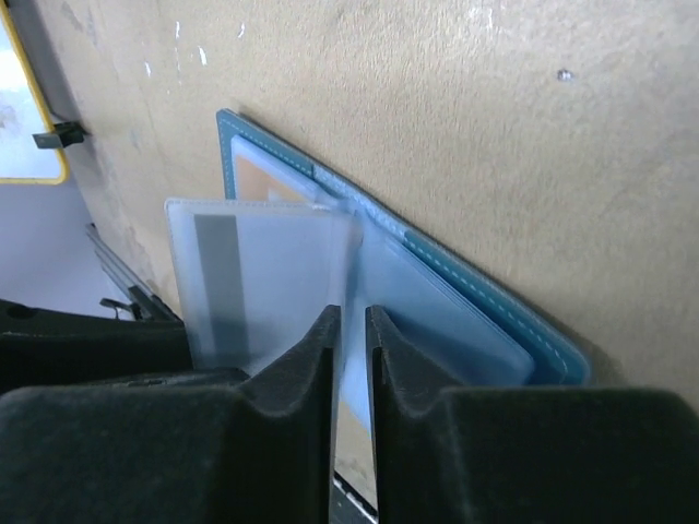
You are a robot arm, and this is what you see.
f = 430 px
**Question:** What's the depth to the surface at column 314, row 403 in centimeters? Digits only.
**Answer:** 7.0

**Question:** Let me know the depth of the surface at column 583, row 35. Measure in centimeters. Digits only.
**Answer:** 7.4

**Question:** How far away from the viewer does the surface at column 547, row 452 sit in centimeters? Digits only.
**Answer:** 3.1

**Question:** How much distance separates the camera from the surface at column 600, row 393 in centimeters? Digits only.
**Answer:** 3.4

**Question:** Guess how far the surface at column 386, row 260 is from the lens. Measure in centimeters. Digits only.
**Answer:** 13.1

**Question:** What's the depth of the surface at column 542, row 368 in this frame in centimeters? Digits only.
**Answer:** 10.1

